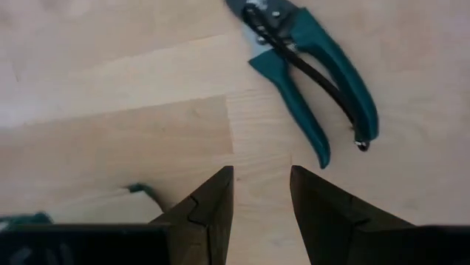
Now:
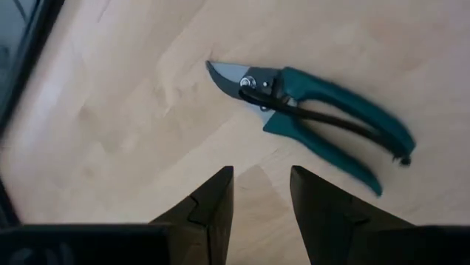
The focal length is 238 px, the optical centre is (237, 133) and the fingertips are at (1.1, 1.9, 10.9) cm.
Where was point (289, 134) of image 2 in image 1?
[273, 78]
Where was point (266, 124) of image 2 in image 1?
[254, 58]
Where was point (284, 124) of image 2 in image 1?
[272, 66]
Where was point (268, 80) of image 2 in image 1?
[281, 11]
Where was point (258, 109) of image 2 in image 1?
[252, 38]
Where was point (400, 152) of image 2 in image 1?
[365, 136]
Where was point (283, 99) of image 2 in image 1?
[284, 40]
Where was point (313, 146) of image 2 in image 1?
[290, 100]
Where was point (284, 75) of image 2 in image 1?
[298, 15]
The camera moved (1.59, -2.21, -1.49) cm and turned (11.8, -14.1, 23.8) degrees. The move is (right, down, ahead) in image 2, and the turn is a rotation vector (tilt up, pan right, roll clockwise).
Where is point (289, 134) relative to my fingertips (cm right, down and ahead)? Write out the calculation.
Match in image 1: (273, 78)
Lens distortion: small
With the camera's turn undone = (273, 78) rotated by (-11.8, 14.1, -23.8) degrees = (316, 103)
Disparity in y = 103 - 134 = -31 px
Pixels from centre = 103 - 133 = -30 px
Depth = (focal length * move down - pixels from centre * move ahead) / disparity = (238 * (-2.21) - (-30) * (-1.49)) / (-31) = (-525.98 - 44.7) / (-31) = -570.68 / (-31) = 18.4 cm
Right of the camera = (x - centre x) * depth / focal length = (289 - 237) * 18.4 / 238 = 4.0 cm
Down from the camera = (y - centre y) * depth / focal length = (134 - 133) * 18.4 / 238 = 0.1 cm
From the fingertips = (right, down, depth) - fingertips = (4.0, 0.1, 18.4) - (1.1, 1.9, 10.9) = (2.9, -1.8, 7.5) cm
Between the fingers? no
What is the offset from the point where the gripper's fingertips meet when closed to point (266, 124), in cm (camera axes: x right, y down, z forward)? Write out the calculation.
Match in image 1: (254, 58)
Lens distortion: small
With the camera's turn undone = (254, 58) rotated by (-11.8, 14.1, -23.8) degrees = (289, 94)
Disparity in y = 94 - 124 = -30 px
Pixels from centre = 94 - 133 = -39 px
Depth = (focal length * move down - pixels from centre * move ahead) / disparity = (238 * (-2.21) - (-39) * (-1.49)) / (-30) = (-525.98 - 58.11) / (-30) = -584.09 / (-30) = 19.5 cm
Right of the camera = (x - centre x) * depth / focal length = (266 - 237) * 19.5 / 238 = 2.4 cm
Down from the camera = (y - centre y) * depth / focal length = (124 - 133) * 19.5 / 238 = -0.7 cm
From the fingertips = (right, down, depth) - fingertips = (2.4, -0.7, 19.5) - (1.1, 1.9, 10.9) = (1.3, -2.6, 8.6) cm
Between the fingers? no
